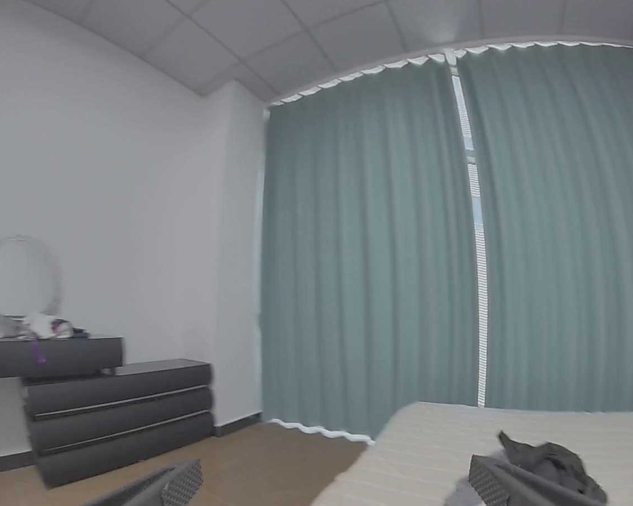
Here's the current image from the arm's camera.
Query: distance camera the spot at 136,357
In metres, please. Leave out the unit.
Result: 1.78
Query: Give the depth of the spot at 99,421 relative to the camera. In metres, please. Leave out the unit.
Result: 1.16
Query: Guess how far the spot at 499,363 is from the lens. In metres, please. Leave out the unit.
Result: 1.40
